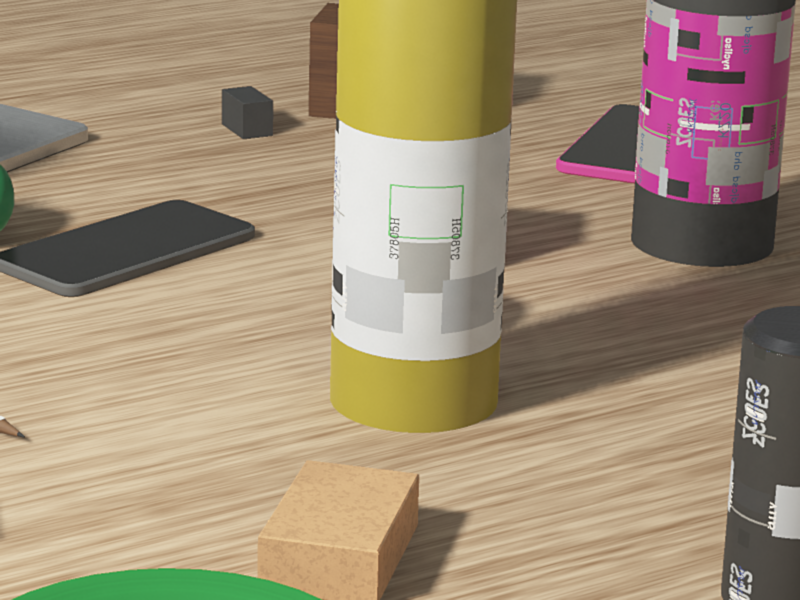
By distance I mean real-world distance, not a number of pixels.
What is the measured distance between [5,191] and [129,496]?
1.160ft

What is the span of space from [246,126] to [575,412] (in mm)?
492

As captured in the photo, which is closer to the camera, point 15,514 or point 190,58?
point 15,514

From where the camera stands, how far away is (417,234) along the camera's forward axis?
126.6 centimetres

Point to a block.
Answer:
(247, 112)

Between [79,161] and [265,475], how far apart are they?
0.502 m

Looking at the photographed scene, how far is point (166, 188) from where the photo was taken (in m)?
1.652

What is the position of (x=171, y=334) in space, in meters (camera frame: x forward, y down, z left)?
(1.419, 0.019, 0.126)

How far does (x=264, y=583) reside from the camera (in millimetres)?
1097

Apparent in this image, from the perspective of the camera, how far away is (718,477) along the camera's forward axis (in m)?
1.266

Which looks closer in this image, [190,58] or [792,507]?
[792,507]

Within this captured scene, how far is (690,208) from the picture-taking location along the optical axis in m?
1.536

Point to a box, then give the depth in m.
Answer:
(340, 530), 1.136 m

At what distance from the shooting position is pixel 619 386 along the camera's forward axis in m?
1.370

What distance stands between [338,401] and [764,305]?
298 mm

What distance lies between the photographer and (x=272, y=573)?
44.62 inches

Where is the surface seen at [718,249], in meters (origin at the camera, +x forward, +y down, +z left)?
(1.543, -0.030, -0.191)

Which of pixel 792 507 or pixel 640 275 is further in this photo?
pixel 640 275

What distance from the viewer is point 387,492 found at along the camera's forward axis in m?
1.174
